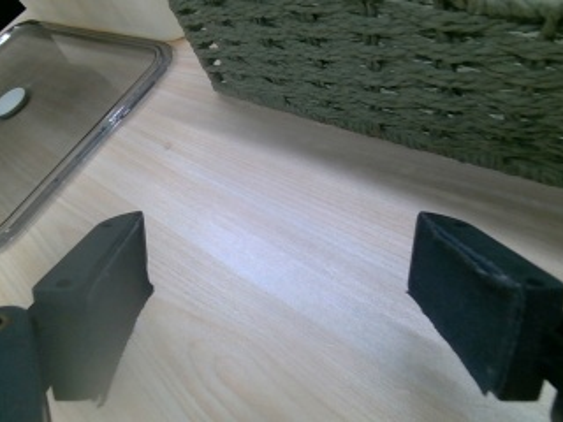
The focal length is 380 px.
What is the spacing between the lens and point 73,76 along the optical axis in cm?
31.9

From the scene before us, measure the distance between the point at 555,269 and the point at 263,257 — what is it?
0.349 feet

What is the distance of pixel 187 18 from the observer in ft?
0.654

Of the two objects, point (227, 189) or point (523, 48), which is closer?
point (523, 48)

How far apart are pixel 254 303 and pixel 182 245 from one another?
52 millimetres

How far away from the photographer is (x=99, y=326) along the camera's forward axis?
0.233 ft

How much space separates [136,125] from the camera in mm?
253

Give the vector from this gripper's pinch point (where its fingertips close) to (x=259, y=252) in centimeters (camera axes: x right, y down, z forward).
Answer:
(-0.8, 1.3, 6.1)

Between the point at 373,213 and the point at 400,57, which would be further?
the point at 373,213

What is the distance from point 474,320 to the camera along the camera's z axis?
3.06 inches

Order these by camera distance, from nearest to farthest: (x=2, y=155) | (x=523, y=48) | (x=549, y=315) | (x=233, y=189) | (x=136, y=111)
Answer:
1. (x=549, y=315)
2. (x=523, y=48)
3. (x=233, y=189)
4. (x=136, y=111)
5. (x=2, y=155)

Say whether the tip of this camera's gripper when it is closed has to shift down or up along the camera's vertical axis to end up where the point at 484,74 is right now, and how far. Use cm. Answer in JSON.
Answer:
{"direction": "up", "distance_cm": 5.1}

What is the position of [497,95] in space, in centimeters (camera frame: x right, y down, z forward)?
(7.2, -3.9, 13.5)

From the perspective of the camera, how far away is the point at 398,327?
0.141m

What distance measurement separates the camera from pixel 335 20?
0.147 meters

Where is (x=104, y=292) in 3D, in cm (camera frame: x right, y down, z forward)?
(-3.5, 1.6, 7.3)

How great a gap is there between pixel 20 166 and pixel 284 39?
0.226m

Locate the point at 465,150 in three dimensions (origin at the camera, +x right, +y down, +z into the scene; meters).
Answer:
(0.074, -0.025, 0.162)

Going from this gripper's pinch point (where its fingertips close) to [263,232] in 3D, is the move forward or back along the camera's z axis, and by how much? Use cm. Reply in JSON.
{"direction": "forward", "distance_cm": 6.6}

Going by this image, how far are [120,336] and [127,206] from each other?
0.479ft

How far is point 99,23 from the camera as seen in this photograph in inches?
13.11

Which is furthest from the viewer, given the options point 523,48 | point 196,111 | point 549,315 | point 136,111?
point 136,111

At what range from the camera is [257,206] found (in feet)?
0.616

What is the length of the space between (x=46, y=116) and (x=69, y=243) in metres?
0.145

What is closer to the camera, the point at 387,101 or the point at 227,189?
the point at 387,101

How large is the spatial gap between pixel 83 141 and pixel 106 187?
5.2 centimetres

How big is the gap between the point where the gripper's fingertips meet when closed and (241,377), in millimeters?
69
